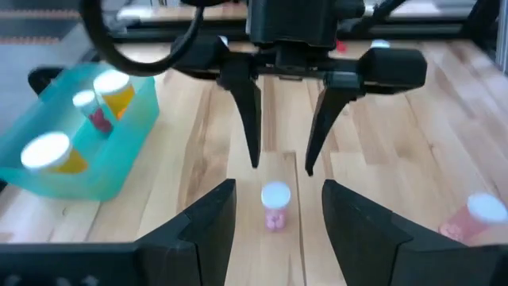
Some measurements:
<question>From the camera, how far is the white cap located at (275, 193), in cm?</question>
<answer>Approximately 23.1 centimetres.</answer>
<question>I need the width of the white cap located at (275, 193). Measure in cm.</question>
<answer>Approximately 2.5 centimetres.</answer>
